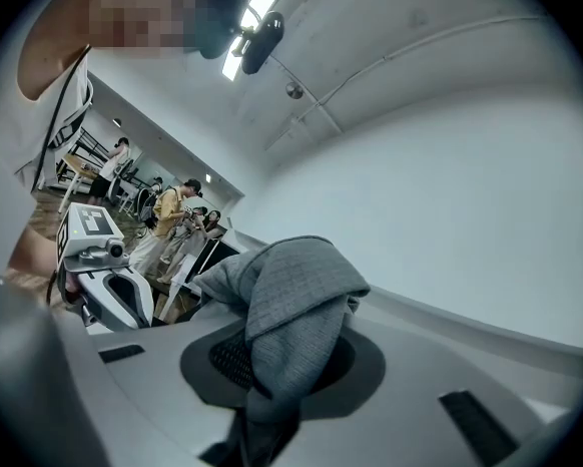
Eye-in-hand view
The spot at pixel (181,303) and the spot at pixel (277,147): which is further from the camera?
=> spot at pixel (277,147)
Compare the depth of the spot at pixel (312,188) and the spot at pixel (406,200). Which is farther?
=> spot at pixel (312,188)
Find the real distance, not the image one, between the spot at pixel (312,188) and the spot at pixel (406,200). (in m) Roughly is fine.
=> 0.8
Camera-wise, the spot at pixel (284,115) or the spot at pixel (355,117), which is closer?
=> spot at pixel (355,117)
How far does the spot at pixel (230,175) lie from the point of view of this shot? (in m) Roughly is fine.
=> 2.6
